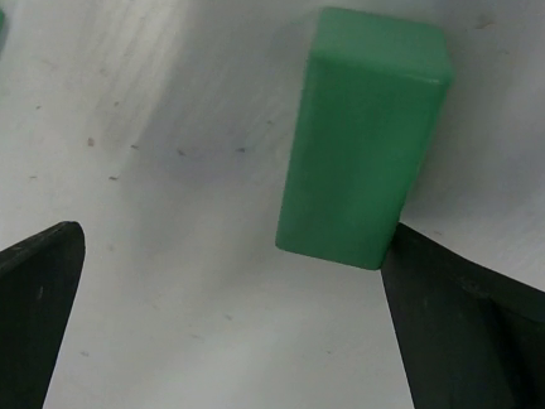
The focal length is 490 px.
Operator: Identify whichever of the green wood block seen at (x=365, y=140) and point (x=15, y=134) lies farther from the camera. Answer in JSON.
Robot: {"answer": "point (x=15, y=134)"}
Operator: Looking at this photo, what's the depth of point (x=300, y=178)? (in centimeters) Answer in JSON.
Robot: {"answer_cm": 12.0}
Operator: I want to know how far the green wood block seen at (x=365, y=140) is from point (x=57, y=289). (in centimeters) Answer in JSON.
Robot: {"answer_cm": 8.9}
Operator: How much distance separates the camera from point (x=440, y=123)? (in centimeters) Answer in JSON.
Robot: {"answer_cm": 13.6}
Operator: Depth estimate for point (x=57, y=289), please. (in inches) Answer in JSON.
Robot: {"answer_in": 5.1}
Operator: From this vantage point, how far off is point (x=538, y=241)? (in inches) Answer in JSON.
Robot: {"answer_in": 6.1}
